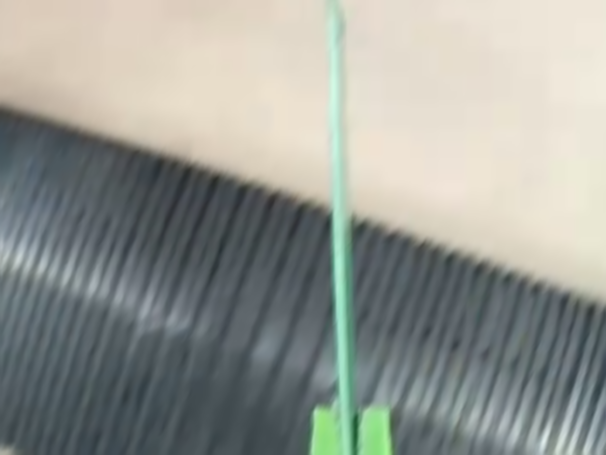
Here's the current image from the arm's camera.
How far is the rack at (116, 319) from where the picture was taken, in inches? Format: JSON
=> {"estimate_in": 11.8}
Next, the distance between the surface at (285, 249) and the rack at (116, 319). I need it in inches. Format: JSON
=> {"estimate_in": 3.6}
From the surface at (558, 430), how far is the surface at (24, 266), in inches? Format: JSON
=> {"estimate_in": 11.3}
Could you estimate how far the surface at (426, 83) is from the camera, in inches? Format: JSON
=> {"estimate_in": 13.5}
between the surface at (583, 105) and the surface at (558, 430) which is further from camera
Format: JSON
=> {"estimate": "surface at (583, 105)"}
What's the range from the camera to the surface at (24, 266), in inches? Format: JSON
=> {"estimate_in": 12.2}
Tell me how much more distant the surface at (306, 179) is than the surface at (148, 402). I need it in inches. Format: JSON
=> {"estimate_in": 1.7}
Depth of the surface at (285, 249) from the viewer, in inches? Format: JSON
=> {"estimate_in": 12.0}
